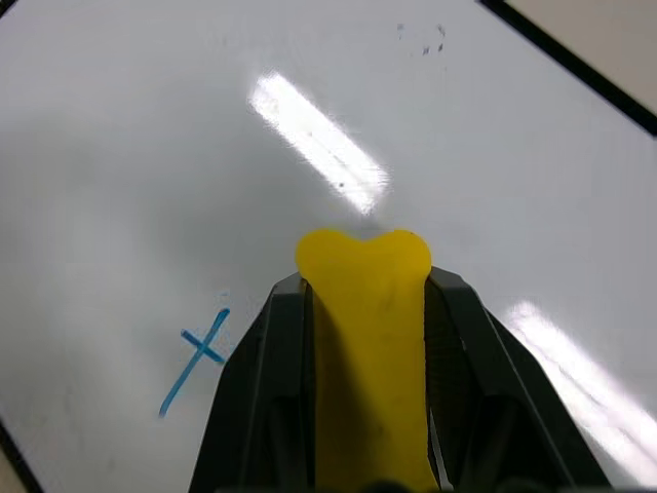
Q1. If I'm looking through this camera, how far away is pixel (229, 258) (millimeters)? Use a full sentence.
A1. The distance from the camera to pixel (229, 258) comes out to 131 millimetres.

Q2. Please tell me the depth of pixel (331, 424) as seen from the camera. Report lengths in millimeters. Tell me briefly.
A2. Looking through the camera, pixel (331, 424) is about 81 millimetres away.

Q3. What's the depth of pixel (353, 373) in this frame (millimeters)? Use a full sentence.
A3. From the viewpoint of this photo, pixel (353, 373) is 83 millimetres away.

Q4. Given pixel (534, 185) and pixel (371, 467), return the one closer to the camera. Tell me briefly.
A4. Depth-wise, of pixel (534, 185) and pixel (371, 467), the nearer is pixel (371, 467).

Q5. which of pixel (420, 438) and pixel (365, 27) does the camera see from farther away
Use a full sentence.
A5. Comparing how far pixel (420, 438) and pixel (365, 27) are from the camera, the farther is pixel (365, 27).

Q6. Based on this photo, what's the distance between pixel (353, 373) and pixel (534, 185) (millimeters)? Use a full sentence.
A6. Pixel (534, 185) lies at a distance from pixel (353, 373) of about 81 millimetres.

Q7. What's the as-the-crow-flies distance from pixel (420, 438) to pixel (365, 27) (millimeters)? Tell me briefly.
A7. From pixel (420, 438) to pixel (365, 27) it is 124 millimetres.

